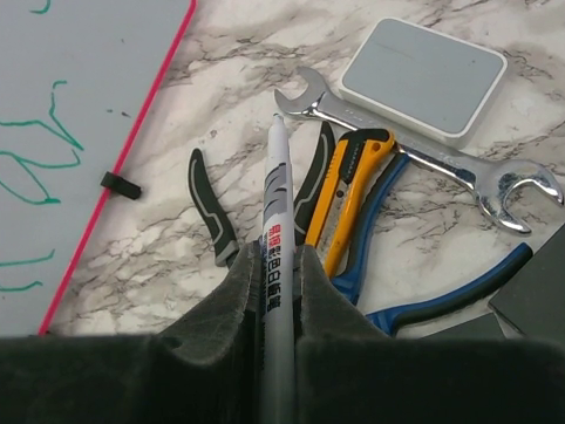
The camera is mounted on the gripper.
Range to point (41,195)?
A. 365 millimetres
B. 230 millimetres
=> A. 365 millimetres
Estimate the real-world distance between the yellow utility knife near (351,186) and the wrench near (477,175).
A. 41 millimetres
B. 85 millimetres
C. 174 millimetres
=> B. 85 millimetres
Let me know the depth of the grey marker near (277,203).
A. 152 millimetres
B. 104 millimetres
C. 71 millimetres
D. 222 millimetres
=> A. 152 millimetres
how far is it the grey marker near (277,203) to point (310,107)
A. 225 millimetres
B. 476 millimetres
=> A. 225 millimetres
What's the straight distance from point (225,54) over to the small white box near (424,75)?
A. 190 millimetres
B. 114 millimetres
=> A. 190 millimetres
Calculate the distance from point (392,118) to point (564,397).
A. 173 millimetres
B. 312 millimetres
C. 1008 millimetres
D. 560 millimetres
=> B. 312 millimetres
In terms of distance from the camera, by what margin does point (310,107) exceed the wrench near (477,175)?
A. 30 millimetres
B. 62 millimetres
=> B. 62 millimetres
Of the two, the yellow utility knife near (351,186) and point (261,159), which is closest to the camera?
A. the yellow utility knife near (351,186)
B. point (261,159)
=> A. the yellow utility knife near (351,186)
